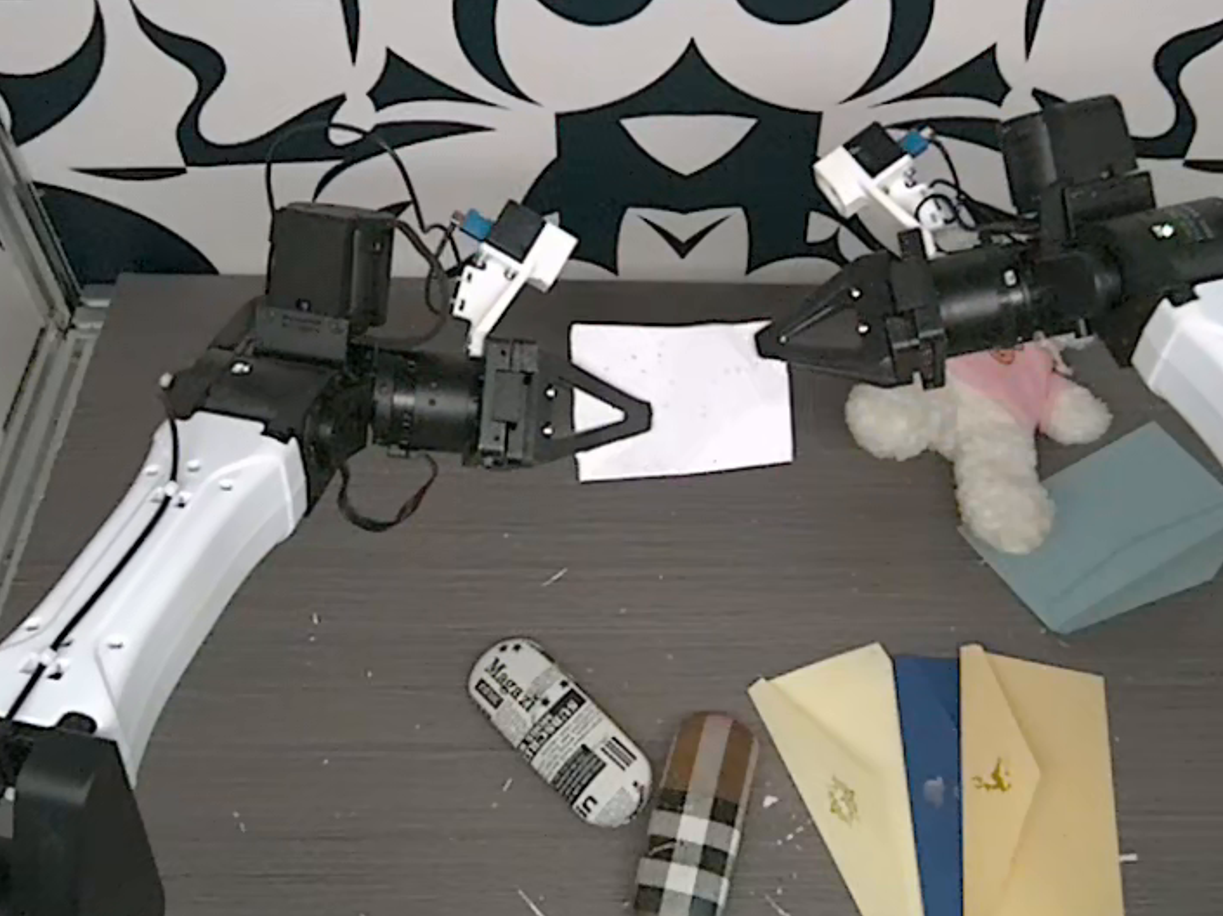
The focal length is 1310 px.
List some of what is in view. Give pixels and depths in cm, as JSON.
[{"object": "white black patterned glasses case", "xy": [538, 708], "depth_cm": 92.2}, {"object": "brown plaid glasses case", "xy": [689, 847], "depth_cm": 85.9}]
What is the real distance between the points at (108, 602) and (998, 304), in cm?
46.2
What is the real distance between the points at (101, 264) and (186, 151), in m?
0.161
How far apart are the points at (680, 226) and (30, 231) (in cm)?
58.2
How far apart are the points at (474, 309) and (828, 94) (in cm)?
50.5
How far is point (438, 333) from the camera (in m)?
0.713
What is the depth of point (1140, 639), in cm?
100.3
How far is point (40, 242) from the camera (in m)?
1.185
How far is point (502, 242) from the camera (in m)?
0.728
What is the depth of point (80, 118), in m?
1.118
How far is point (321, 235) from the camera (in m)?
0.656
